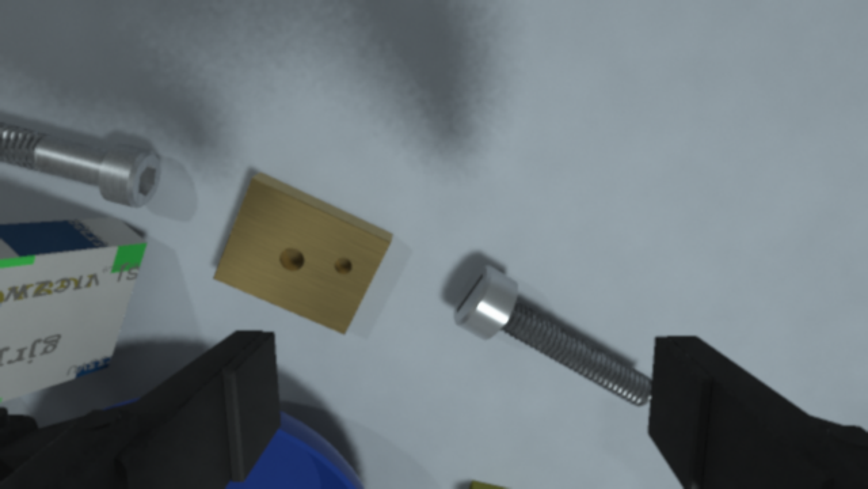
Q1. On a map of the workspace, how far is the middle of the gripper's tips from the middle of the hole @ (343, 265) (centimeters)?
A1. 5.1

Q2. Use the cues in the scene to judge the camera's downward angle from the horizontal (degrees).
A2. 70

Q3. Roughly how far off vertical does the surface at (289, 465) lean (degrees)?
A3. 90

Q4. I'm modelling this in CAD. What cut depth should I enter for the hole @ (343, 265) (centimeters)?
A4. 0.9

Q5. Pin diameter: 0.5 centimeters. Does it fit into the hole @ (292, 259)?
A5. yes

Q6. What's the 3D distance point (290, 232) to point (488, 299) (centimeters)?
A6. 9.0

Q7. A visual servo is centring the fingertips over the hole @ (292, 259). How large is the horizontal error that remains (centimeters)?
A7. 7.0

